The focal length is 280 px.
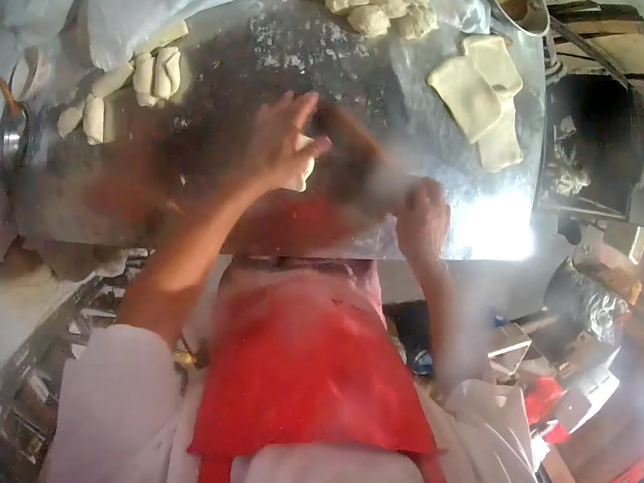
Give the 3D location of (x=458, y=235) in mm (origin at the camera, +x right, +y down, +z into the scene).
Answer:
(282, -12, 527)

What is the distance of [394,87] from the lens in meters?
0.418

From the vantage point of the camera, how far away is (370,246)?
20.18 inches

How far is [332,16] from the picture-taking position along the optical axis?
0.367 meters

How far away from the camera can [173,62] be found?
0.342 m

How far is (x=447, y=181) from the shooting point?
482 millimetres

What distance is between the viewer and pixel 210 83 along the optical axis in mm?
392

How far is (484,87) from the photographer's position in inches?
16.01

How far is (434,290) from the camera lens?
0.410 metres

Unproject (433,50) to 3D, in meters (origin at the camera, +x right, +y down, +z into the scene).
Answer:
(0.204, -0.354, 0.394)

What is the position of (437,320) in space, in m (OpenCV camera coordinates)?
(0.186, 0.130, 0.413)

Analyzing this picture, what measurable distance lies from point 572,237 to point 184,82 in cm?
228.0

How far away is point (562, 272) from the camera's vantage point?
1453 millimetres

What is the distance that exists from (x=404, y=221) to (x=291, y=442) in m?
0.364

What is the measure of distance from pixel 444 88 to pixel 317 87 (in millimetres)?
232
